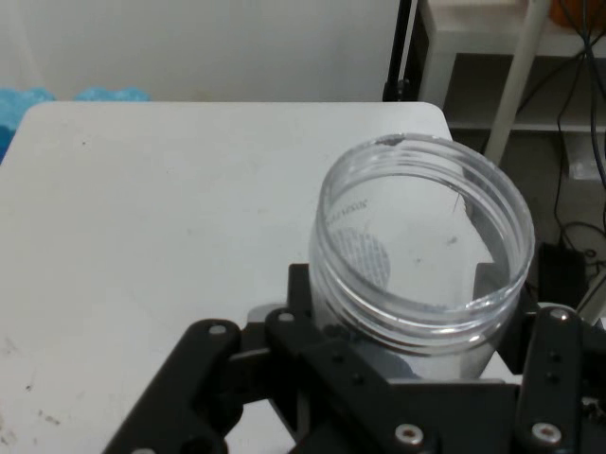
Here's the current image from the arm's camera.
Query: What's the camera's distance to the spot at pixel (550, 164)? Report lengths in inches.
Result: 62.5 inches
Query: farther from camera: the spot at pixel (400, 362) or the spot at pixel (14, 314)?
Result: the spot at pixel (14, 314)
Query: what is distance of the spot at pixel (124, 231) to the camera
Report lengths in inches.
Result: 26.3 inches
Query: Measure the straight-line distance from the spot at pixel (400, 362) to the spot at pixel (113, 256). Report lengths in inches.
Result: 21.4 inches
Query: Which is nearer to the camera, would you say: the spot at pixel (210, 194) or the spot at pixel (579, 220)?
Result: the spot at pixel (210, 194)
